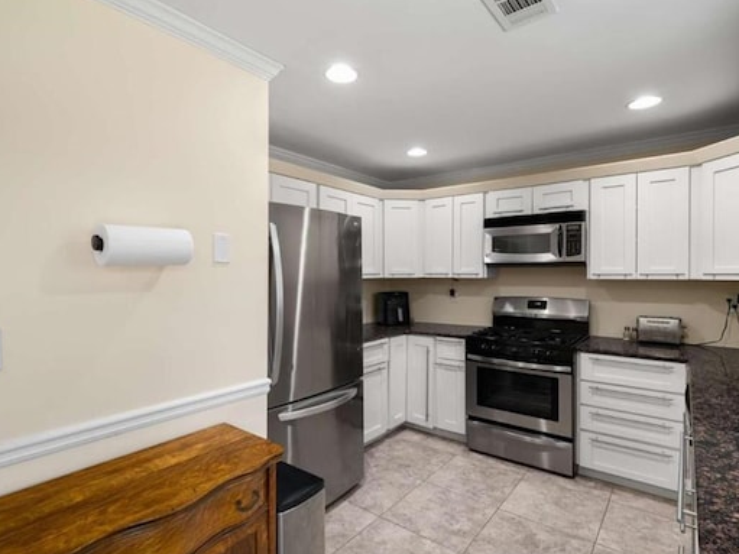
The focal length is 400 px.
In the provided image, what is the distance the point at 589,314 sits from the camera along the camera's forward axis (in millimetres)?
3451

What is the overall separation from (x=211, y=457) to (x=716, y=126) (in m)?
3.76

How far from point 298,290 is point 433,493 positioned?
167 centimetres

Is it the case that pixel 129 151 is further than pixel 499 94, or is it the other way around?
pixel 499 94

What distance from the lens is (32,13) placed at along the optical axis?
1225 millimetres

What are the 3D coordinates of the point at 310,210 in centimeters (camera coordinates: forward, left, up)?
(243, 36, 40)

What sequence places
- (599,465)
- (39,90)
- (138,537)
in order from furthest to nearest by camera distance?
(599,465), (39,90), (138,537)

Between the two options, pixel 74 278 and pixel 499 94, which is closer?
pixel 74 278

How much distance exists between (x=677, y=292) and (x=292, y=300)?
9.46ft

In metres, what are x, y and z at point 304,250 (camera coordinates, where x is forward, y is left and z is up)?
(2.40, 0.39, 0.16)

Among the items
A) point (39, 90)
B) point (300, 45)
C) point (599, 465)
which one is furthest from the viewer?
point (599, 465)

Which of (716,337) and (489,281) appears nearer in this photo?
(716,337)

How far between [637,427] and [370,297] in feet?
8.15

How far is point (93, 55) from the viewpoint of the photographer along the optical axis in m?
1.36

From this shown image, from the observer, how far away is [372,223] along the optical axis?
378 centimetres

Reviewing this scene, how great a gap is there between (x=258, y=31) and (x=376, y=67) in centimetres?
61

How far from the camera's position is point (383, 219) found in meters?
3.92

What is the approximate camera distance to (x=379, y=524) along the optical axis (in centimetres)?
241

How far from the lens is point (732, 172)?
2.52 m

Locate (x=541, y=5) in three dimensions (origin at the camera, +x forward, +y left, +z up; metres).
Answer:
(1.57, -0.66, 1.05)

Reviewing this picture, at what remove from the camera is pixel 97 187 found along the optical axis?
1371 mm

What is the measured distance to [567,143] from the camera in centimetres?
329

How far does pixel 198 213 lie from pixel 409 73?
1.29 m
